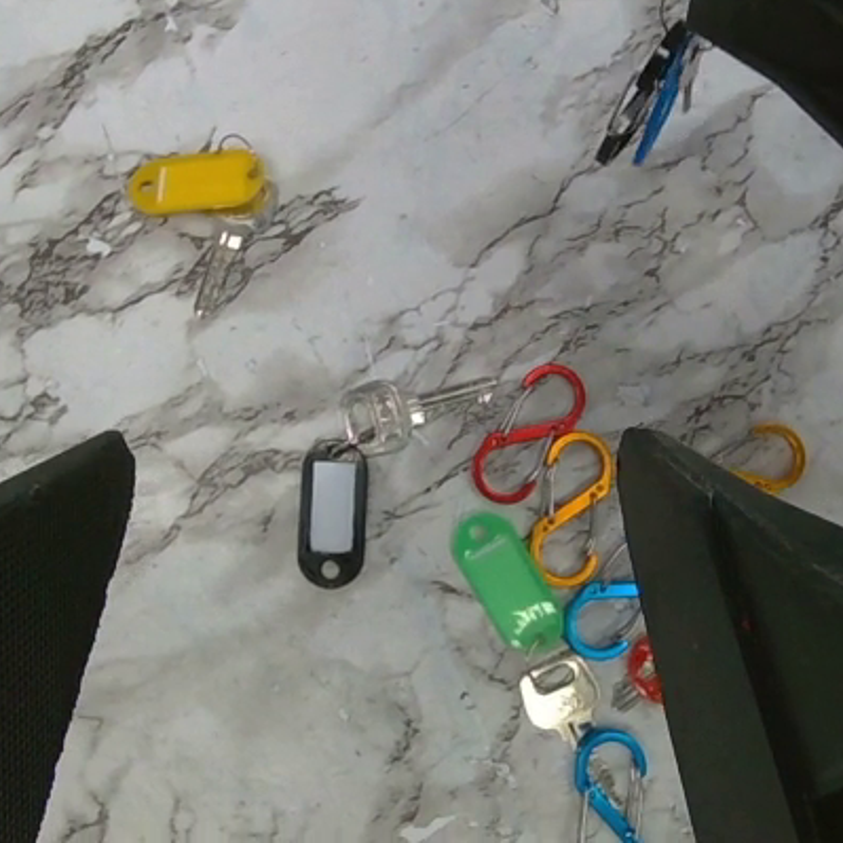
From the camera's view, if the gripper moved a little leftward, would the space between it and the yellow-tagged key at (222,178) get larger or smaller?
Smaller

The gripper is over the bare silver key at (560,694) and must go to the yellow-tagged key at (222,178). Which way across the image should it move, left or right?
Left

